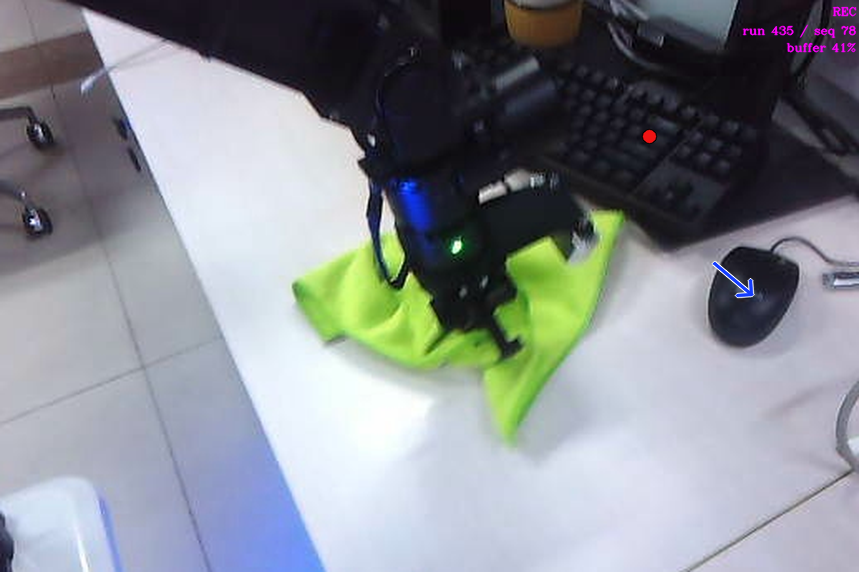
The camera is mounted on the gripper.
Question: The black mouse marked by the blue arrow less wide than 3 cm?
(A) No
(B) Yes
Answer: A

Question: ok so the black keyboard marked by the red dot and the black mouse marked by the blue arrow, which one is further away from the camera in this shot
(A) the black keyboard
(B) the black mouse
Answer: A

